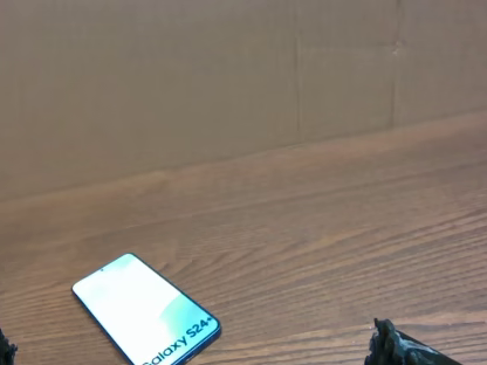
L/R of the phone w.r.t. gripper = Left.
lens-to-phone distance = 31.8 cm.
